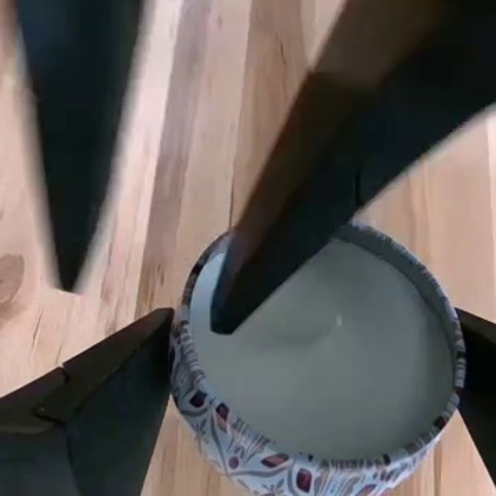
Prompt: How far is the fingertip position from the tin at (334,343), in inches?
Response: 0.7 in.

